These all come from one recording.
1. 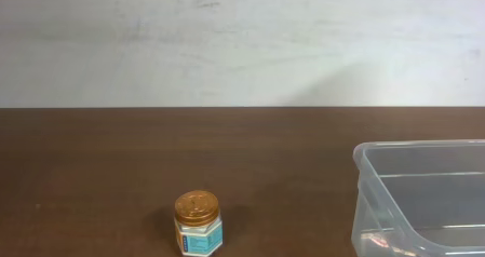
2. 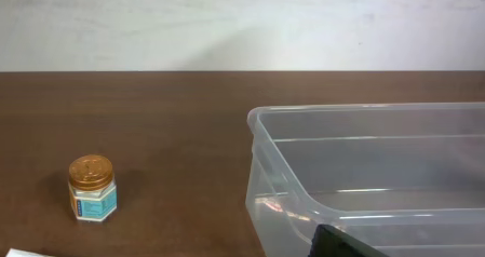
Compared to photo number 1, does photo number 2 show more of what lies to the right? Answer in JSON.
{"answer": "yes"}
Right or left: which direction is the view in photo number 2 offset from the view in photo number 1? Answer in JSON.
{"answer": "right"}
